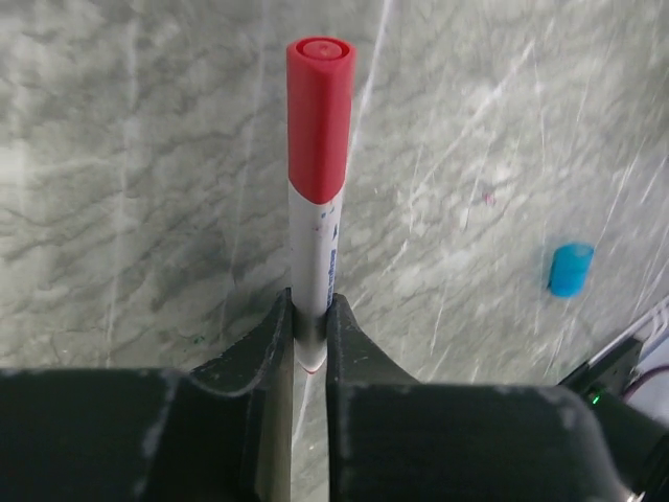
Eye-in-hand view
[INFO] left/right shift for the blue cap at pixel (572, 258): Right by 15 cm.
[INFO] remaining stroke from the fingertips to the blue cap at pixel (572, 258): 8 cm.
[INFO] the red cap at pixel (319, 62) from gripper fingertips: 9 cm.
